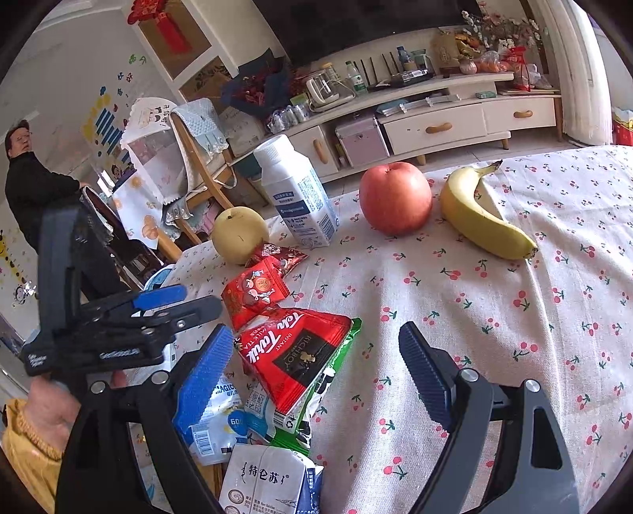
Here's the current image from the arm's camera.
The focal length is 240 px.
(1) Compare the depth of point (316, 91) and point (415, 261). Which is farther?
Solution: point (316, 91)
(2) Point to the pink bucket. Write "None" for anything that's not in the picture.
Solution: None
